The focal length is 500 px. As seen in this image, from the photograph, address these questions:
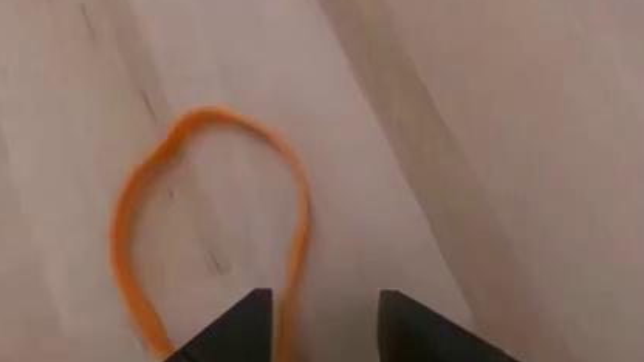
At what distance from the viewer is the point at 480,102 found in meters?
0.123

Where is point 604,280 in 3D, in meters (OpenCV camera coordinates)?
(0.061, 0.022, 0.111)

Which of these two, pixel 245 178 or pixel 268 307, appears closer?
pixel 268 307

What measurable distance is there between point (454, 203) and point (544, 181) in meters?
0.020

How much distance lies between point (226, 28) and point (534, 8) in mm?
77

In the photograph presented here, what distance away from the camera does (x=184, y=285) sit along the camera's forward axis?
0.120 metres

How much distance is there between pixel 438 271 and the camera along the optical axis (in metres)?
0.115

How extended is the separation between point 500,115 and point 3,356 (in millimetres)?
138

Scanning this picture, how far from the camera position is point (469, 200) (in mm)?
118

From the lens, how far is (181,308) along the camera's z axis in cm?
11.8

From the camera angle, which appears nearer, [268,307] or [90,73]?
[268,307]

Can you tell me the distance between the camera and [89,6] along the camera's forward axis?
0.142 meters

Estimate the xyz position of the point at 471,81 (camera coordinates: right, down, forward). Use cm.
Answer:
(3.5, -2.4, 12.5)

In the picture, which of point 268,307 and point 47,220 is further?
point 47,220

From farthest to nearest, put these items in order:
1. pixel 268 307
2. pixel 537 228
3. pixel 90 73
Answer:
pixel 90 73
pixel 537 228
pixel 268 307

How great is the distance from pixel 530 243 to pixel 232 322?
0.229 feet

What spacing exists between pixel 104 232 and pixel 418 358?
0.282 ft

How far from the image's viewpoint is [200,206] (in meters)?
0.124

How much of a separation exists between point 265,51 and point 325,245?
2.08 inches

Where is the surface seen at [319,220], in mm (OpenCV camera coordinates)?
(-1, 10, 120)

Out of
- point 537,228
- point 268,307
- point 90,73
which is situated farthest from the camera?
point 90,73

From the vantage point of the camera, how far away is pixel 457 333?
0.082m

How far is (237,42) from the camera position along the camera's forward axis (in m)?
0.134
